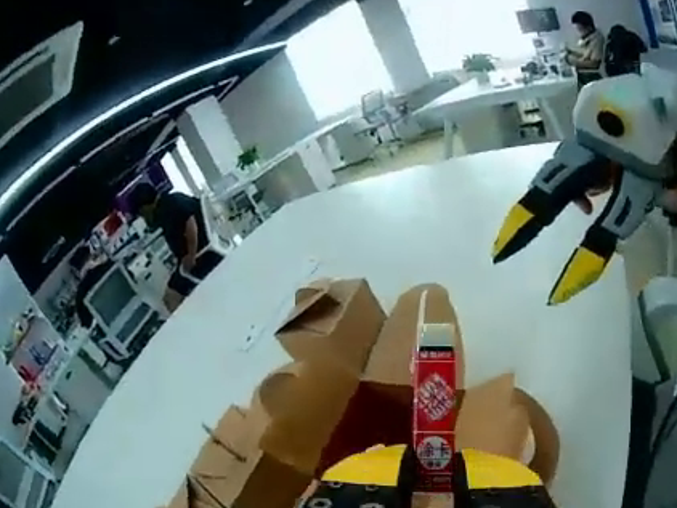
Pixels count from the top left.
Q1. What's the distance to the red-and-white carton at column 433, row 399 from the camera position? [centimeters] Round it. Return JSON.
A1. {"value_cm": 11}

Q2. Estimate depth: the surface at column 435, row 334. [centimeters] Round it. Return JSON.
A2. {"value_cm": 12}

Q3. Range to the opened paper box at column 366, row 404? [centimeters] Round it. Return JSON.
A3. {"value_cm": 27}

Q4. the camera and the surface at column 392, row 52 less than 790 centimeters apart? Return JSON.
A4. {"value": true}

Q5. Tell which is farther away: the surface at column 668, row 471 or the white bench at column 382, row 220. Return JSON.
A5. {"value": "white bench at column 382, row 220"}

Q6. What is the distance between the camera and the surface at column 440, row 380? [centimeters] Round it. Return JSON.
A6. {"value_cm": 11}

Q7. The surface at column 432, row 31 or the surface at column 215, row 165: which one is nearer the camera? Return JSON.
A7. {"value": "surface at column 432, row 31"}

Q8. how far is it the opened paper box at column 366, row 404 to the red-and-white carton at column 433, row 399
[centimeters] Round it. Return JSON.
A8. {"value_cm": 18}

